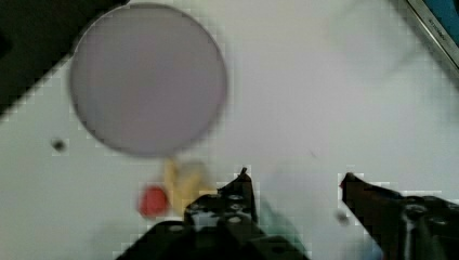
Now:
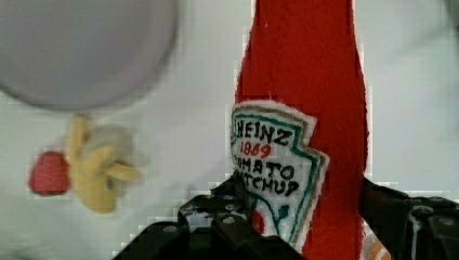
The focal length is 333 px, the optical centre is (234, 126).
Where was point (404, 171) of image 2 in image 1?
[298, 108]
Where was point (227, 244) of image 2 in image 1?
on the gripper
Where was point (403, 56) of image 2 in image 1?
[289, 26]
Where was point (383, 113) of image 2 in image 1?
[280, 70]
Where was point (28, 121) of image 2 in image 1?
[28, 124]
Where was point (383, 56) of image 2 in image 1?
[275, 28]
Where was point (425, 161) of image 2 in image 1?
[311, 99]
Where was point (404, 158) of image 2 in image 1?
[297, 100]
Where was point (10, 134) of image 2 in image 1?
[17, 136]
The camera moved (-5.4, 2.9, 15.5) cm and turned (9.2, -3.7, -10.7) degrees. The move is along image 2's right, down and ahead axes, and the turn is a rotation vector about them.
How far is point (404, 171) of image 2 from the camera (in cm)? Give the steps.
Same point in image 1: (298, 108)
Lens distortion: small
Without the rotation = (298, 108) rotated by (-9.2, 3.7, 10.7) degrees = (318, 176)
Parallax in x = 318 - 404 = -86 px
Pixels from centre = 318 - 234 = 84 px
Depth = (focal length × move right - pixels from centre × move ahead) / parallax = (333 × (-5.4) - 84 × 15.5) / (-86) = (-1798.2 - 1302) / (-86) = -3100.2 / (-86) = 36.0 cm
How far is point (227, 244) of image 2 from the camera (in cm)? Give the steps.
Same point in image 1: it moves with the camera, so can't triangulate
Estimated depth ≈ 9.6 cm
